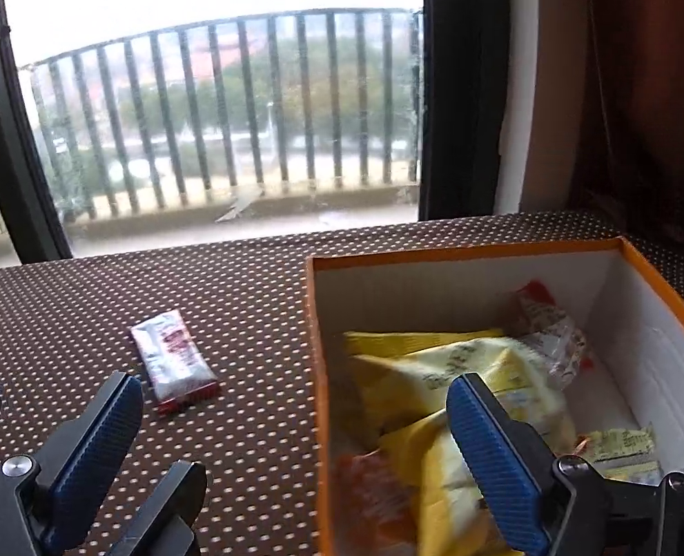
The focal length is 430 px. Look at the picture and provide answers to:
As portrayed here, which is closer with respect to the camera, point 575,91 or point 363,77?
point 575,91

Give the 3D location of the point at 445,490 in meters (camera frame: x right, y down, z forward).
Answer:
(0.046, 0.090, 0.161)

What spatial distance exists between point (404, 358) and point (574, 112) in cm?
55.1

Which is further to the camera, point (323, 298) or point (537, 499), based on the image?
point (323, 298)

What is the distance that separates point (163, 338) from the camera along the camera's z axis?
1.274 feet

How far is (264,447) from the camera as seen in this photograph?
307mm

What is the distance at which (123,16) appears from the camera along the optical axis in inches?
20.24

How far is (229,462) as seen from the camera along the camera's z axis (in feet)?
0.965

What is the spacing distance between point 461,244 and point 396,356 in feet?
1.136

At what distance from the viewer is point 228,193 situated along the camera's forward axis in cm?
75.5

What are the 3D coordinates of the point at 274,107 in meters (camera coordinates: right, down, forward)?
(-0.110, -0.289, 0.674)

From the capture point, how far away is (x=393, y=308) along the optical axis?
0.338 m

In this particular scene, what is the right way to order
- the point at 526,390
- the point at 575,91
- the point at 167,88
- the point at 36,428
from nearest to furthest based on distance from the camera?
1. the point at 526,390
2. the point at 36,428
3. the point at 575,91
4. the point at 167,88

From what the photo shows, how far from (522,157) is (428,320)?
40.6 cm

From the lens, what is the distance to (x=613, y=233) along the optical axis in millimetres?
547

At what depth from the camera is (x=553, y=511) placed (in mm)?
67

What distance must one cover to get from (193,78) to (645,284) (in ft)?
2.224
